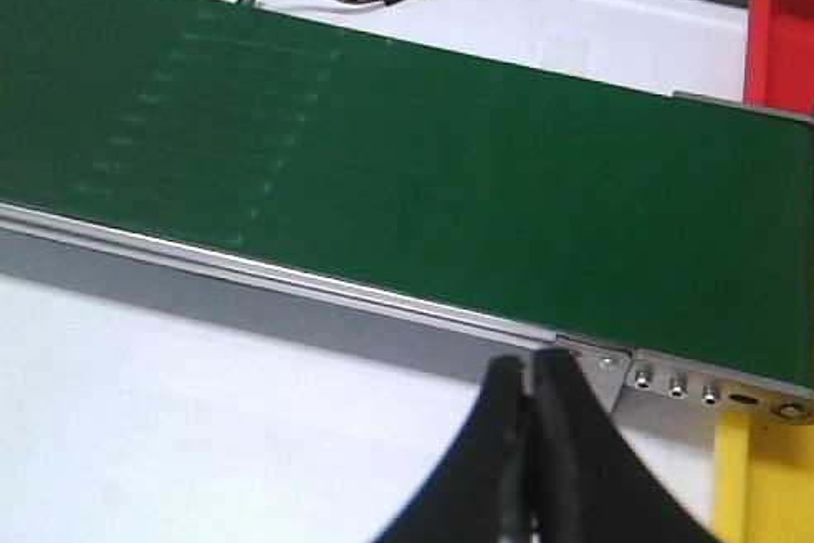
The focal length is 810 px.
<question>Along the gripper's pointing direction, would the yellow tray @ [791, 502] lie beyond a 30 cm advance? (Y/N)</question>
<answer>N</answer>
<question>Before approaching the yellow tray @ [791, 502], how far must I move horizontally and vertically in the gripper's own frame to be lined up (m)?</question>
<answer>0.117 m to the right / 0.192 m down</answer>
